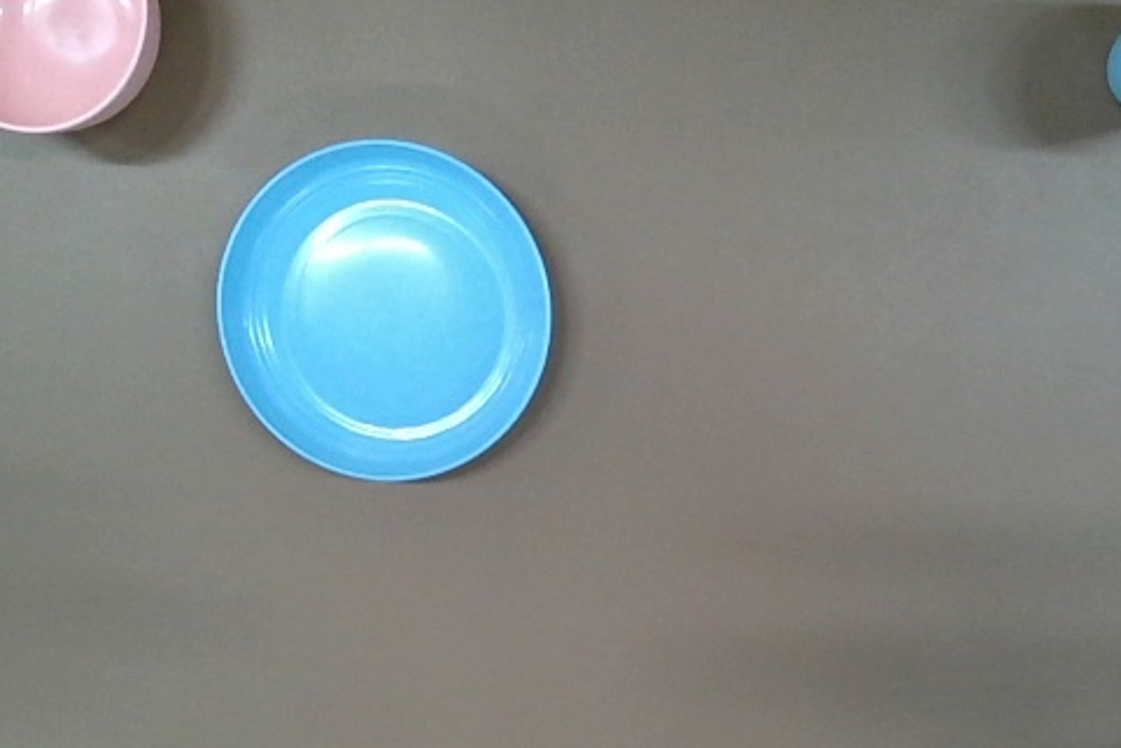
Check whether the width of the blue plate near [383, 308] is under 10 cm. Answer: No.
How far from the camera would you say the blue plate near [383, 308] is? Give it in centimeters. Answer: Looks like 54.9 cm.
